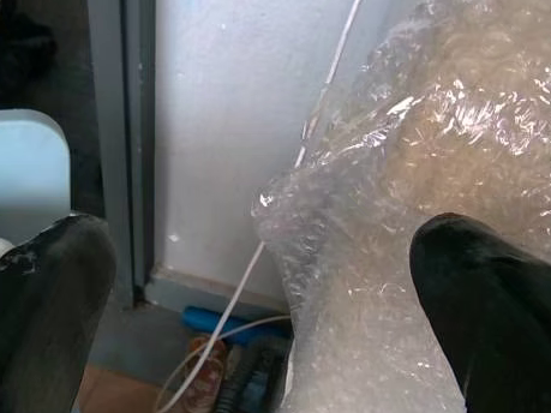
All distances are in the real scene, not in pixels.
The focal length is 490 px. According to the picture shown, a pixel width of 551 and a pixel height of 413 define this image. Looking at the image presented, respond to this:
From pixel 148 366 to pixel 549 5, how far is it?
2.958 feet

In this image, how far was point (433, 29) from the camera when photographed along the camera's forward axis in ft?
0.51

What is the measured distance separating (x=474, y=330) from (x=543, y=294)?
14mm

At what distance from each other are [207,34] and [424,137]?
24.72 inches

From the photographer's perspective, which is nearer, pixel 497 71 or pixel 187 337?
pixel 497 71

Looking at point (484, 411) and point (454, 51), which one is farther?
point (454, 51)

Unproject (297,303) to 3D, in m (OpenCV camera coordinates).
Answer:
(0.010, 0.047, 0.239)

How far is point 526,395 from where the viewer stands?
0.227 feet

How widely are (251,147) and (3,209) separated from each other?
1.511 ft

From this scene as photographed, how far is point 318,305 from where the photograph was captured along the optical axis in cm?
21.6

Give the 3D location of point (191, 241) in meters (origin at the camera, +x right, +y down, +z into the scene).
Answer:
(-0.162, 0.068, 0.927)

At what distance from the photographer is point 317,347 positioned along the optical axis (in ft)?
0.73

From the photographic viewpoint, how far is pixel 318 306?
21.6 centimetres

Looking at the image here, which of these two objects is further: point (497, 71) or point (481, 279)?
point (497, 71)

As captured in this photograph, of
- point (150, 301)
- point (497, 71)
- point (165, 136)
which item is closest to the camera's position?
point (497, 71)

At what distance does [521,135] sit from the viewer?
139mm

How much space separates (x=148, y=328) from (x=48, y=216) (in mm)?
575

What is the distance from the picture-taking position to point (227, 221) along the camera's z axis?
2.927 ft

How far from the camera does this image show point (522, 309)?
0.07 m

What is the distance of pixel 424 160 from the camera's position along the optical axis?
15.1 cm

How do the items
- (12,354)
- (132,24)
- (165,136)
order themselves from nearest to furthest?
1. (12,354)
2. (132,24)
3. (165,136)

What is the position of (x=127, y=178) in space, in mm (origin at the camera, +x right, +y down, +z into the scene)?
(-255, -49, 823)
